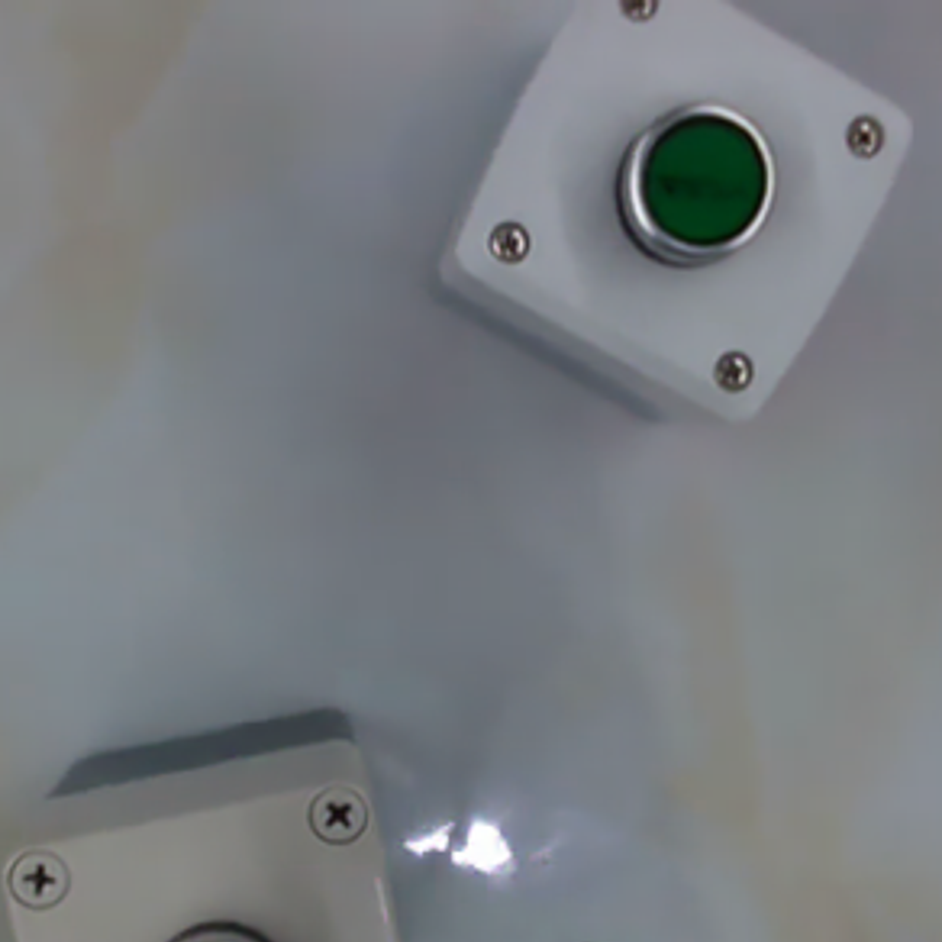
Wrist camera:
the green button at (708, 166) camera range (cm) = 28.1
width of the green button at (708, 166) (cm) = 2.5
